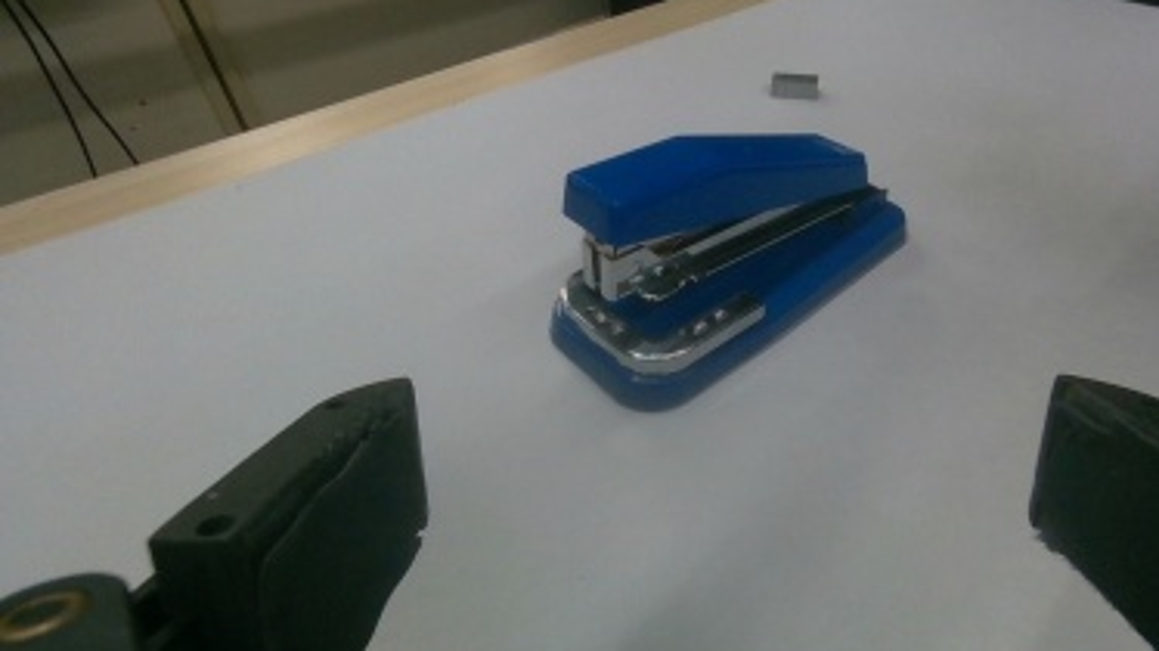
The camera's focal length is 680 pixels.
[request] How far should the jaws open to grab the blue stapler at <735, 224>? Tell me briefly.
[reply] Best guess: 6.8 centimetres.
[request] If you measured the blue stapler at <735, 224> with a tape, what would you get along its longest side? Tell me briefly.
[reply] around 11.3 centimetres
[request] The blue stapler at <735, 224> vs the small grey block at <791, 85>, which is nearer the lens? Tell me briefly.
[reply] Should be the blue stapler.
